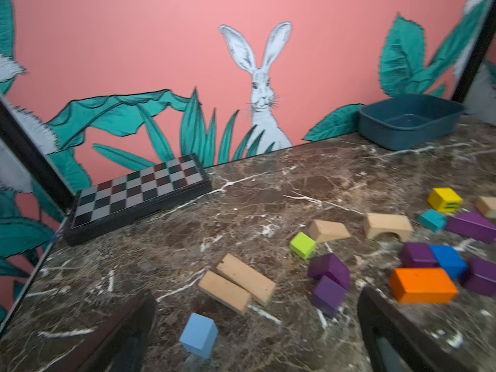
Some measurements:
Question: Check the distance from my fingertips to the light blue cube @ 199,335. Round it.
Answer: around 7 inches

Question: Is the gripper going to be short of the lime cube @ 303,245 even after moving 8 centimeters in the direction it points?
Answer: yes

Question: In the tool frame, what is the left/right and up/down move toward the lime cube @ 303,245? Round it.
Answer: 3 inches to the right; 6 inches down

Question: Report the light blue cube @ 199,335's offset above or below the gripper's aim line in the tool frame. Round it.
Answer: 6 inches down

